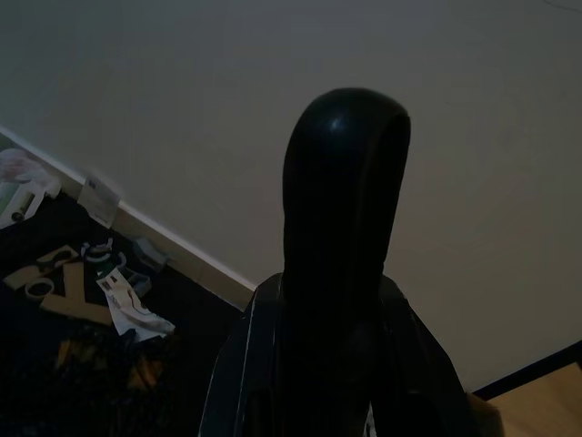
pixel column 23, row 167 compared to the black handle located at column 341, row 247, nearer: the black handle located at column 341, row 247
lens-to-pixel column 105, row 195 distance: 78.4 cm
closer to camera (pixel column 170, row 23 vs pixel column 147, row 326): pixel column 170, row 23
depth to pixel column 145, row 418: 61.0 cm
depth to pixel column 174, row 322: 74.5 cm
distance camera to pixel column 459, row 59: 41.3 cm
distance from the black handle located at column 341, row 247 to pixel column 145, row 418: 68.9 cm
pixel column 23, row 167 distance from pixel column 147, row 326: 43.8 cm
